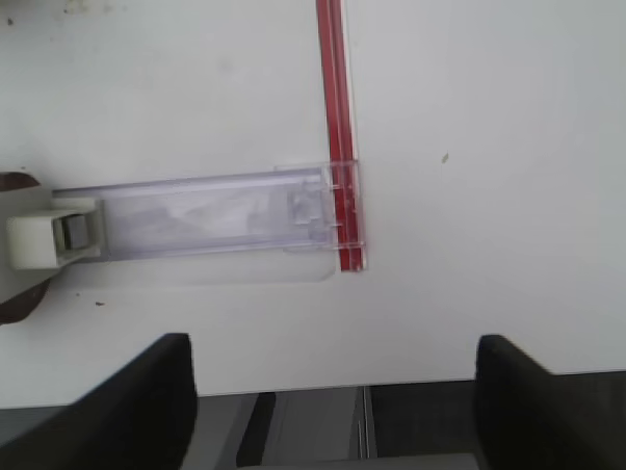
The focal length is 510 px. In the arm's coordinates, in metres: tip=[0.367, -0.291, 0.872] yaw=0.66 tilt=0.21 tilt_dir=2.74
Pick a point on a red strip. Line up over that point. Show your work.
Red strip: pixel (347, 212)
Spot straight below the gripper: (358, 259)
Gap right in the picture ≈ -0.005 m
Gap up in the picture ≈ 0.021 m
Picture right, in the arm's axes = (cos(yaw), sin(yaw)) = (cos(0.66), sin(0.66)) = (0.790, 0.613)
Picture up, in the arm's axes = (-sin(yaw), cos(yaw)) = (-0.613, 0.790)
Move = gap right * picture right + gap up * picture up = -0.005 * (0.790, 0.613) + 0.021 * (-0.613, 0.790) = (-0.017, 0.014) m
Goal = tip + move = (0.367, -0.291) + (-0.017, 0.014) = (0.350, -0.277) m
Distance to move = sqrt((-0.017)^2 + 0.014^2) = 0.022 m
Already lined up (within 0.02 m)? 0.022 >= 0.02, so no
